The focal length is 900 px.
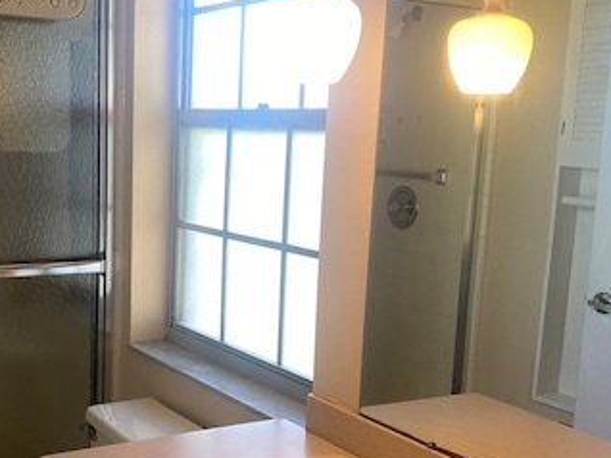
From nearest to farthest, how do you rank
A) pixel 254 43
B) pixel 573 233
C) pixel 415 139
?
1. pixel 573 233
2. pixel 415 139
3. pixel 254 43

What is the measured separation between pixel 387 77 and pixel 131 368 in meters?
1.39

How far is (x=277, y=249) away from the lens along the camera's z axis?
236 cm

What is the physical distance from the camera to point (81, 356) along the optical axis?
278cm

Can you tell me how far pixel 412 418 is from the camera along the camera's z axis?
1643 mm

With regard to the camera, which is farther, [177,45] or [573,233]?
[177,45]

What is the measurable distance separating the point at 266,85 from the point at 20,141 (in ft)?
2.49

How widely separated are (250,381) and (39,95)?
105cm

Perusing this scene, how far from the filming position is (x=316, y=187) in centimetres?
223

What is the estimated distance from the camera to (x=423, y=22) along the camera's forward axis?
1662 millimetres

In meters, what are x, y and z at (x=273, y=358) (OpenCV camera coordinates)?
(-0.09, 0.35, 2.38)

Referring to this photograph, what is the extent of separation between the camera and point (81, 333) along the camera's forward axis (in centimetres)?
276

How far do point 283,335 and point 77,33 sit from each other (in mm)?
1097

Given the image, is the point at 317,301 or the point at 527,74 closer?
the point at 527,74

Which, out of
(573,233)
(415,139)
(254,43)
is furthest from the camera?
(254,43)

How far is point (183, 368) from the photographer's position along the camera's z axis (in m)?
2.45

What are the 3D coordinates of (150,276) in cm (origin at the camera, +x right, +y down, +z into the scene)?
(-48, 14, 272)

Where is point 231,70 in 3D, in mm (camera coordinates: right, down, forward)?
(-210, -442, 2530)

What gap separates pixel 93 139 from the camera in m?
2.70

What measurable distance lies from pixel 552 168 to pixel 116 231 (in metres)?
1.63

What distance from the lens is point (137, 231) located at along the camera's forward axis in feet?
8.79

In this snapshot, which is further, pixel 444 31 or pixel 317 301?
pixel 317 301

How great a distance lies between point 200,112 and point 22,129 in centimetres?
52
